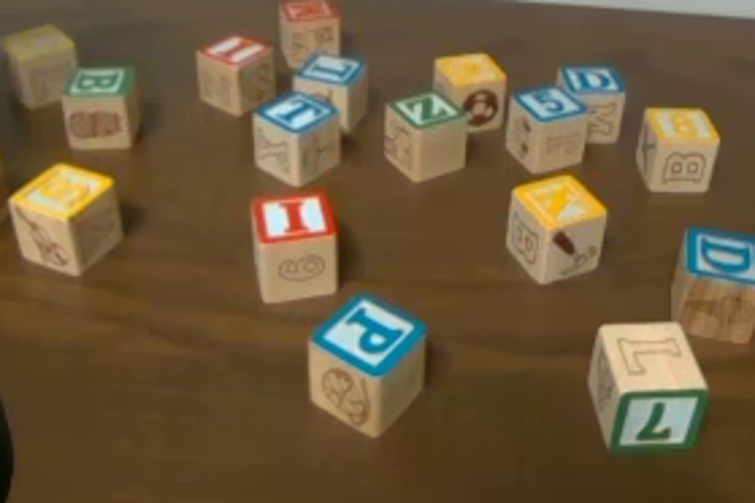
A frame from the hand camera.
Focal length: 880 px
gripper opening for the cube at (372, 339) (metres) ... 0.041
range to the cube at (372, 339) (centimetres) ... 29.3
